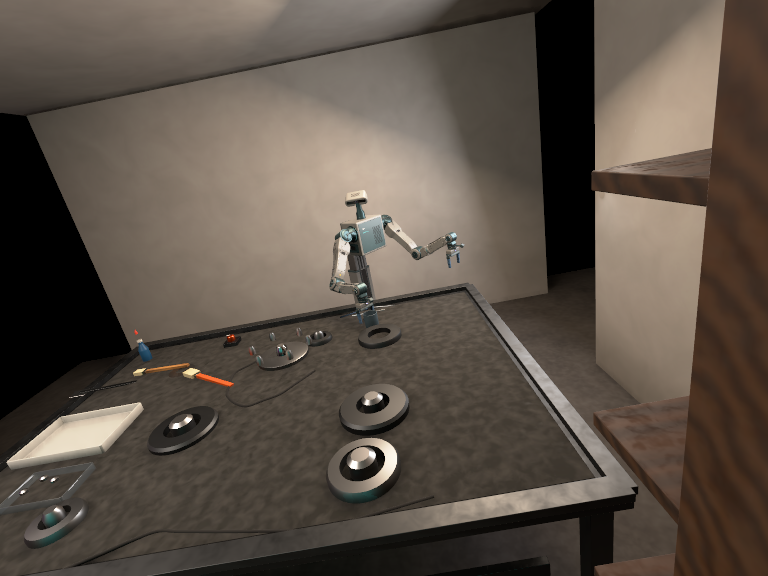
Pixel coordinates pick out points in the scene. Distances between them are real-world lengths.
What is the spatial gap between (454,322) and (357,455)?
116.3cm

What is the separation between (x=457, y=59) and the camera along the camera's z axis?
3.547 metres

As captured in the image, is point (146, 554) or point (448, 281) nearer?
point (146, 554)

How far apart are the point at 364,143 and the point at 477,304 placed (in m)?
2.168

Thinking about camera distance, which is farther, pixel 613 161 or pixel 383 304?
pixel 383 304

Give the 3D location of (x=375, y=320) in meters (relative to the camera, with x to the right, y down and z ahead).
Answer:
(-0.053, 0.204, 2.389)

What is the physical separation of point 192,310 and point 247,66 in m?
2.562

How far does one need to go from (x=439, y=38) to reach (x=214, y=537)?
13.010ft

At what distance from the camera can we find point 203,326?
431.7 centimetres

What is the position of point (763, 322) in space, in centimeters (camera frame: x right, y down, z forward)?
(26.8, 2.4, 26.9)

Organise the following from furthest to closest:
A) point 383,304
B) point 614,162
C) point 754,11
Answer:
point 383,304 > point 614,162 > point 754,11

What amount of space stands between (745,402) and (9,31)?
325.3cm

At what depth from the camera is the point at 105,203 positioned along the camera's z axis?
12.640ft

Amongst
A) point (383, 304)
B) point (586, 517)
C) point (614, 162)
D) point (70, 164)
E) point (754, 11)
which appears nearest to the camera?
point (754, 11)

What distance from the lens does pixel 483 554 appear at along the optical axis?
1.752m

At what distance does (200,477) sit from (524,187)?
3736 millimetres

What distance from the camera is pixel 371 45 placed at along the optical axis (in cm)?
348.7

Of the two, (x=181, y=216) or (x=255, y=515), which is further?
(x=181, y=216)

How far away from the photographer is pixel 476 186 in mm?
3923

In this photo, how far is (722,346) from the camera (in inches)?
12.13

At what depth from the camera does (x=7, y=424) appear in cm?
376.6

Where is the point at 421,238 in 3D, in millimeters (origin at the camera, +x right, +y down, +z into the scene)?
(401, -530, 4077)

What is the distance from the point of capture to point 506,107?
3.692 metres
